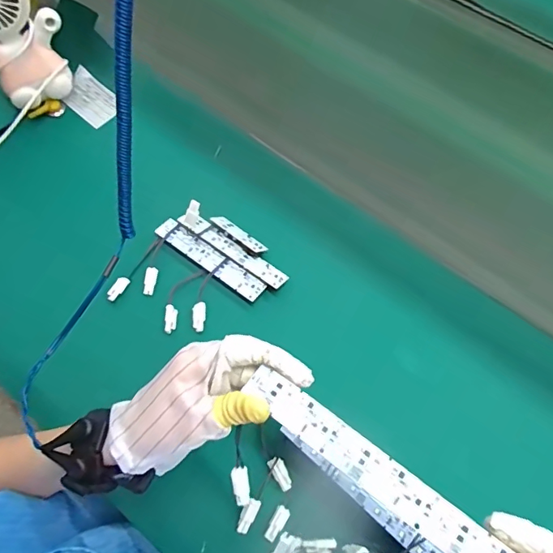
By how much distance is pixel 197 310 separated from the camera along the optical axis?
45.8 centimetres

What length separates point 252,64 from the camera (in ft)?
2.60

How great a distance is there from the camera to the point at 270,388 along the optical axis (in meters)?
0.30

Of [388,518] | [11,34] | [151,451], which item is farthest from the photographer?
[11,34]

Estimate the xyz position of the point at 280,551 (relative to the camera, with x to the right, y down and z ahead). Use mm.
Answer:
(2, 169, 292)

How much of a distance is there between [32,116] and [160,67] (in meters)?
0.23

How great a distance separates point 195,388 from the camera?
301 millimetres

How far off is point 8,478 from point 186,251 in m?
0.25

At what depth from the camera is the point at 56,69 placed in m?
0.56

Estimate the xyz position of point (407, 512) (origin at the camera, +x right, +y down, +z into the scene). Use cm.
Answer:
(7.3, 13.2, 26.7)

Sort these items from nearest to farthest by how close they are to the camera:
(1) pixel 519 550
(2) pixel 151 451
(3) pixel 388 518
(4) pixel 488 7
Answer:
(1) pixel 519 550
(2) pixel 151 451
(3) pixel 388 518
(4) pixel 488 7

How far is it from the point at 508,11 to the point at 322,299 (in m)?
0.56

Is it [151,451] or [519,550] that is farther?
[151,451]

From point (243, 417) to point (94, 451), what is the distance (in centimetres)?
10.9

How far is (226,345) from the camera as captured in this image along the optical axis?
0.989ft

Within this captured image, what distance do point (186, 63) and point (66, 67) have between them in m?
0.22

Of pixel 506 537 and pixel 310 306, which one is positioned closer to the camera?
pixel 506 537

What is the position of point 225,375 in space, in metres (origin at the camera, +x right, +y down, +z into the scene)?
(-0.033, 0.064, 0.307)

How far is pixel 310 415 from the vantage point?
289 mm

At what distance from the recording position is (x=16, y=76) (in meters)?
0.55

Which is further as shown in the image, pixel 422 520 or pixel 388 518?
pixel 388 518

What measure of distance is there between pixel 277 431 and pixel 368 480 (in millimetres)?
147

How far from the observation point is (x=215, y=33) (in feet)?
2.43
